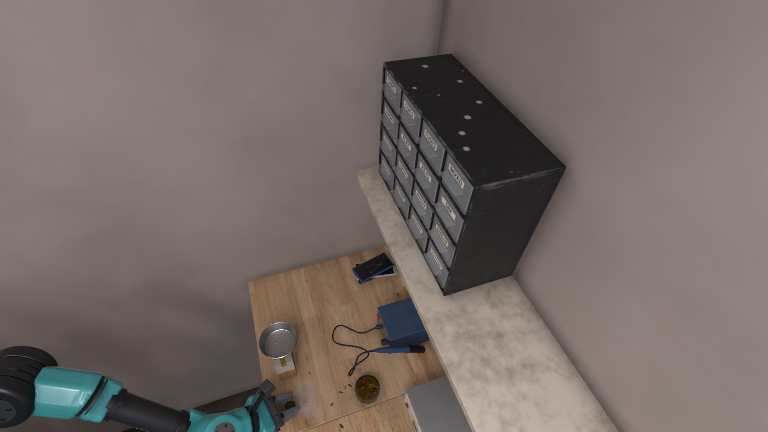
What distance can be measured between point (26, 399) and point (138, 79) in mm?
610

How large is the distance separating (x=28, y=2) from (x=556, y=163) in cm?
86.1

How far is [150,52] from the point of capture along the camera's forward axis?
0.709 meters

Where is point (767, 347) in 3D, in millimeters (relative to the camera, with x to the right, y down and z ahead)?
(391, 134, 394)

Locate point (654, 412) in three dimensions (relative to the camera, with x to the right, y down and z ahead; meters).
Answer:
(0.383, 0.278, 0.547)

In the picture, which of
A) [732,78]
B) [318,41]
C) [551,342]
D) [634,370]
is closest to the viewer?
[732,78]

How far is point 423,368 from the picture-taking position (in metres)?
1.107

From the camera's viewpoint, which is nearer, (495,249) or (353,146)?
(495,249)

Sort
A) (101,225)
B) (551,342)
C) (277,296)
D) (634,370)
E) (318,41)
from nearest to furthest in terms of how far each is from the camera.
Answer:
(634,370) → (551,342) → (318,41) → (101,225) → (277,296)

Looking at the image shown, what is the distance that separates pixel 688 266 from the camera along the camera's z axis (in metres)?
0.453

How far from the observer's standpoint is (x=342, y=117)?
95.1 cm

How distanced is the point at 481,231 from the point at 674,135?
29.1 centimetres

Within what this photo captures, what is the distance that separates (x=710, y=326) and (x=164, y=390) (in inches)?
71.95

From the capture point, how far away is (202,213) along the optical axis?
1014mm

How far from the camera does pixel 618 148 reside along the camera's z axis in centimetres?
50.6

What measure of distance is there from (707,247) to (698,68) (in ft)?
0.631

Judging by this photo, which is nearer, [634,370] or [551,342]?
[634,370]

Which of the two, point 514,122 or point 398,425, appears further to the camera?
point 398,425

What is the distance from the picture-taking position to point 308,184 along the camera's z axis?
3.505 ft

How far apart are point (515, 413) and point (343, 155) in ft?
2.332

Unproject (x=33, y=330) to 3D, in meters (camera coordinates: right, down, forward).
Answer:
(-1.002, 0.327, 1.104)

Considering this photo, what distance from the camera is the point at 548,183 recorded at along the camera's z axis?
61.1cm

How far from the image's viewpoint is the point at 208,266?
116.4 centimetres
